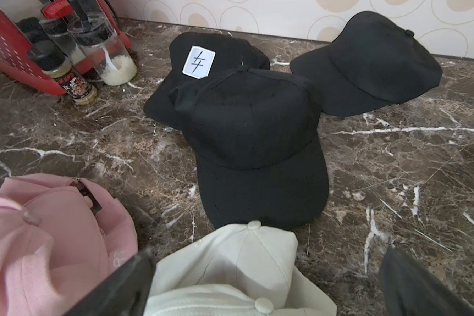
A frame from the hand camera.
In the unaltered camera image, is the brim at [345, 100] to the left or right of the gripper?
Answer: right
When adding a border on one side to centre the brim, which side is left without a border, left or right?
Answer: left
